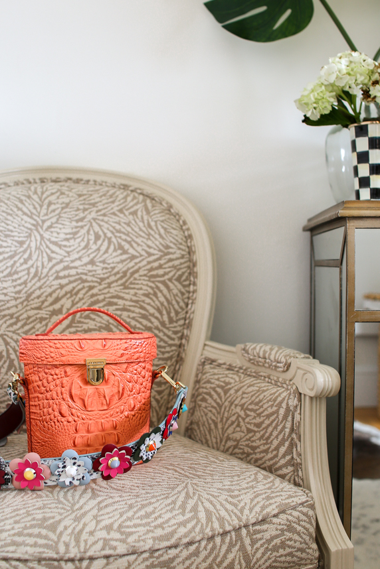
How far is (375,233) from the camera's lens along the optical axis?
1032mm

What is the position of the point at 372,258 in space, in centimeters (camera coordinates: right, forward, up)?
(39, 103, 6)

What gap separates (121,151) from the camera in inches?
58.2

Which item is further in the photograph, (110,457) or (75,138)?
(75,138)

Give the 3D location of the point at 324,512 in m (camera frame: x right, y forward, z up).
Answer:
(0.24, 0.86, -0.41)

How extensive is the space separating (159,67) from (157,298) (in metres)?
0.75

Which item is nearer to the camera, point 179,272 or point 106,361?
point 106,361

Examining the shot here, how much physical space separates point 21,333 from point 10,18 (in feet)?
3.26

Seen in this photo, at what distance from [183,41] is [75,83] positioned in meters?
0.36

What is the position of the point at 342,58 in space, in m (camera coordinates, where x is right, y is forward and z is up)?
(0.36, 1.13, 0.54)

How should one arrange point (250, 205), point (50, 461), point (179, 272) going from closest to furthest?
point (50, 461)
point (179, 272)
point (250, 205)

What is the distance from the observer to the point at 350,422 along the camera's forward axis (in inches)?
40.6

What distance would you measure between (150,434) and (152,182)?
718 millimetres

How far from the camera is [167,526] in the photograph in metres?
0.71

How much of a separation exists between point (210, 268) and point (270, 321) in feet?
1.14

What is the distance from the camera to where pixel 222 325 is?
152 cm

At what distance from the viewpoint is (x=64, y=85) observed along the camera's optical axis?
1466 millimetres

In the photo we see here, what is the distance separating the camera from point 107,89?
4.83ft

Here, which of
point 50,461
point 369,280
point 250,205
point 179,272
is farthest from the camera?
point 250,205

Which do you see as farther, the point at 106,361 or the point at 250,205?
the point at 250,205

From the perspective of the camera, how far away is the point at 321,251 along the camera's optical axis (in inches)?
51.5

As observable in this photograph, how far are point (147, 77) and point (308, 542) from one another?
1315 millimetres

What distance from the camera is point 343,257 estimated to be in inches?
42.0
